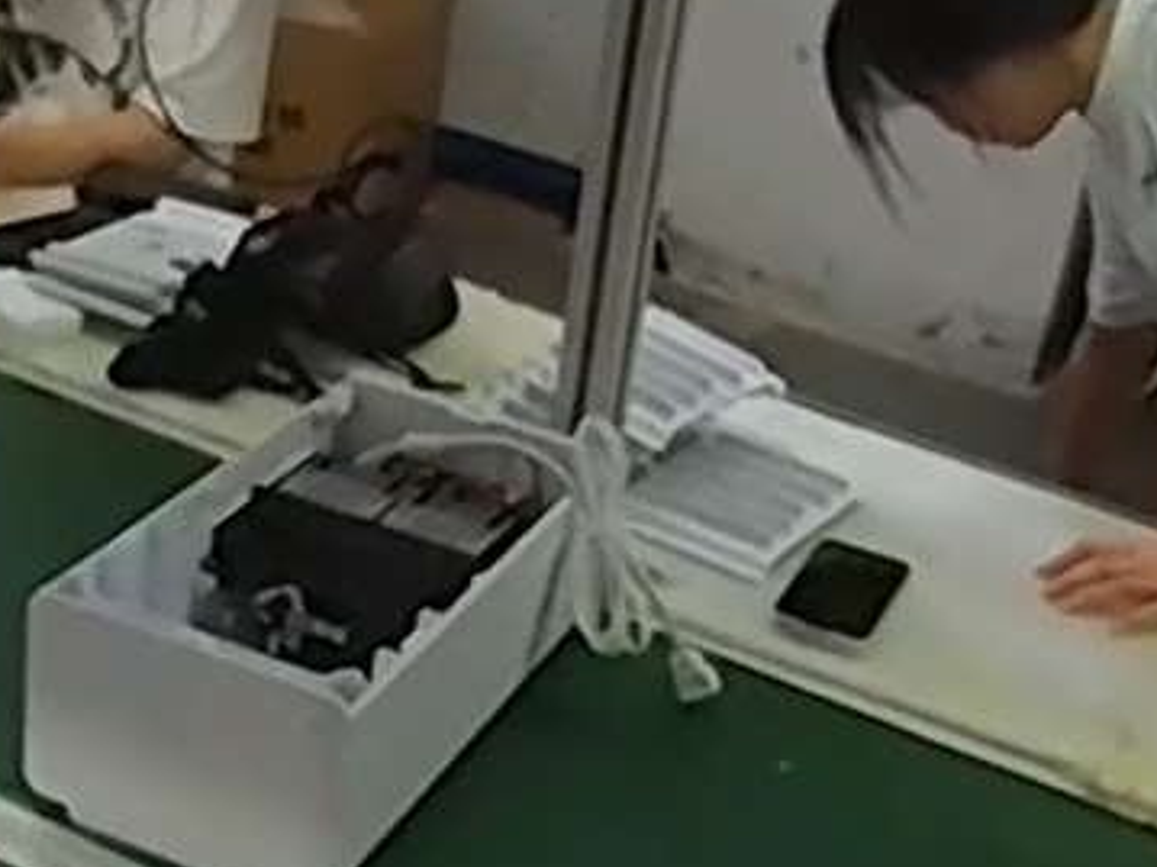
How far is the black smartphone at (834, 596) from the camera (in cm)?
149.6
